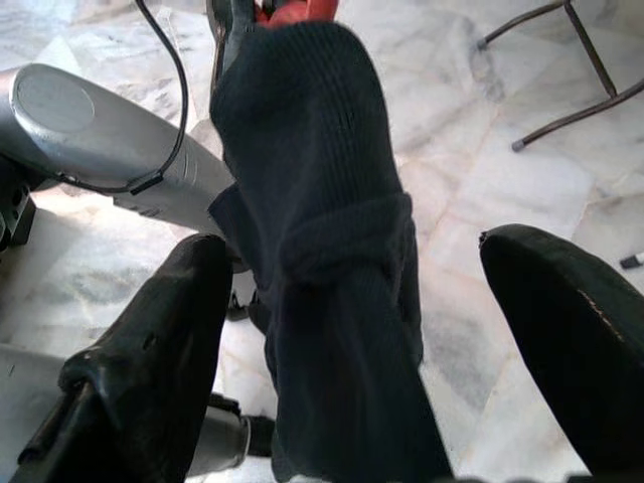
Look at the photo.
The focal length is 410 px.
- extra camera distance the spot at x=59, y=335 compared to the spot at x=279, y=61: 32.8 in
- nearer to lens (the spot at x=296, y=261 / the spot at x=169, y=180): the spot at x=296, y=261
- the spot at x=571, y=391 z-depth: 2.9 in
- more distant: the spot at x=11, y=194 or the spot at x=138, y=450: the spot at x=11, y=194
